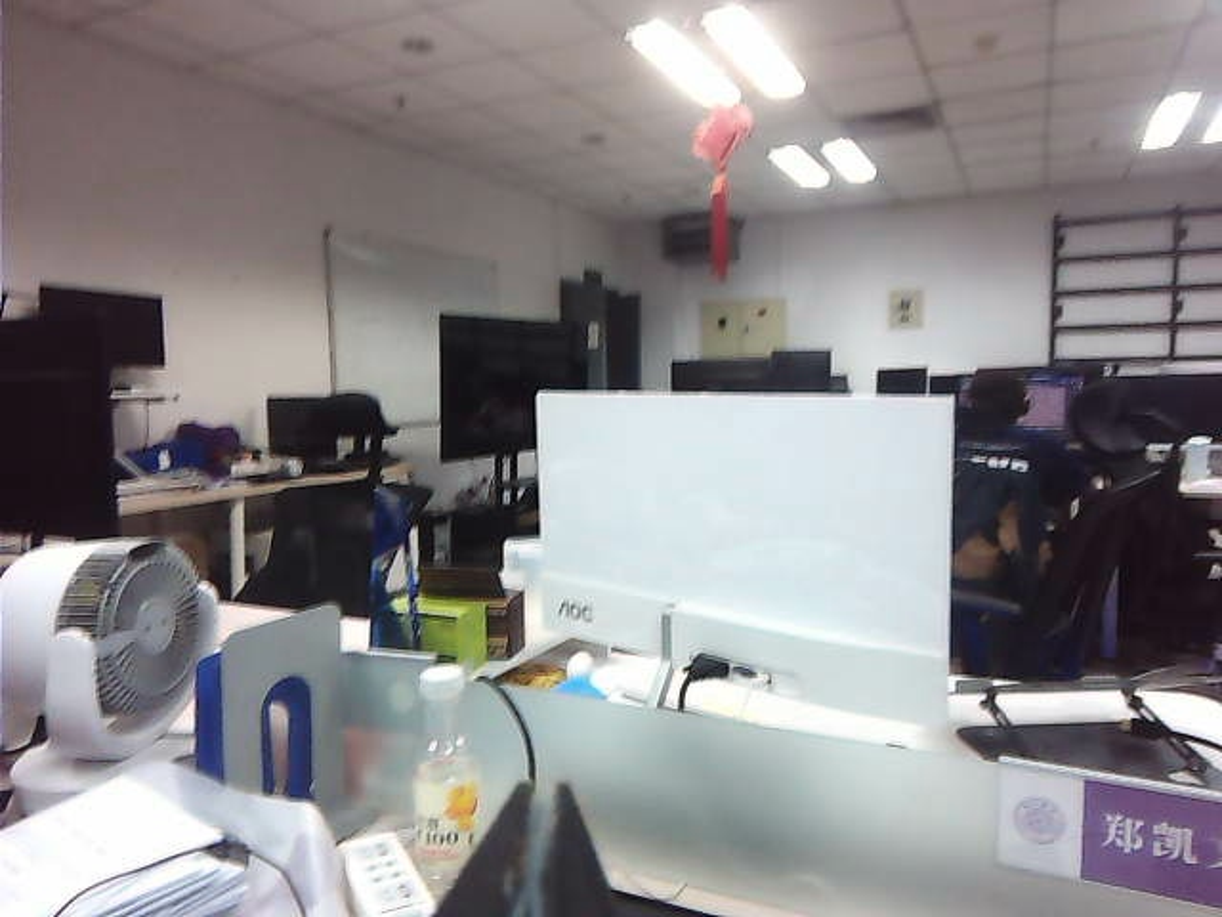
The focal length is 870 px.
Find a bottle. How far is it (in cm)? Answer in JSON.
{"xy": [447, 774], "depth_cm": 81.3}
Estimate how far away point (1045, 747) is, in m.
0.959
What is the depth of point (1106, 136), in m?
5.530
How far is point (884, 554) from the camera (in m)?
0.855
